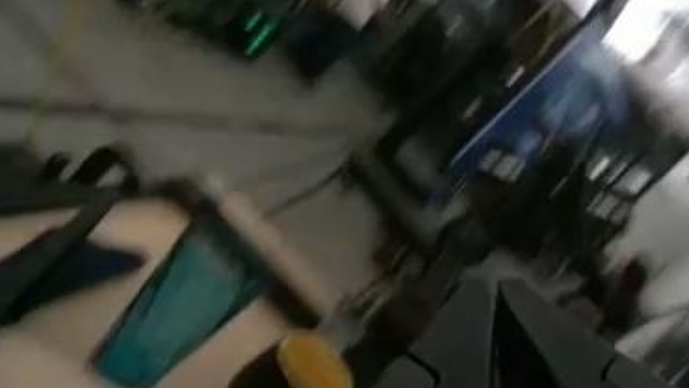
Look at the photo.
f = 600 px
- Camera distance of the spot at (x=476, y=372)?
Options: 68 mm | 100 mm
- 68 mm
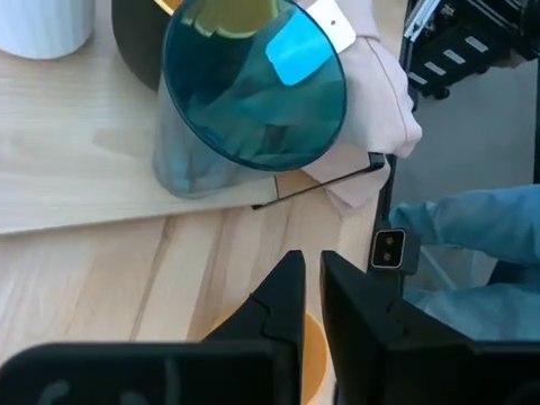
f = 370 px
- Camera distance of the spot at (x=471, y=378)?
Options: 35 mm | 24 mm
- 35 mm
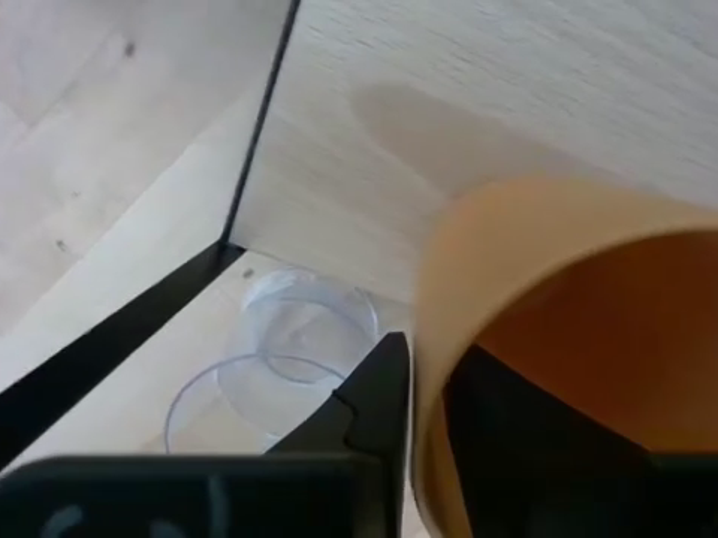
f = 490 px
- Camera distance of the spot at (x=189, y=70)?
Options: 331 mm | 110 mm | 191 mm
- 191 mm
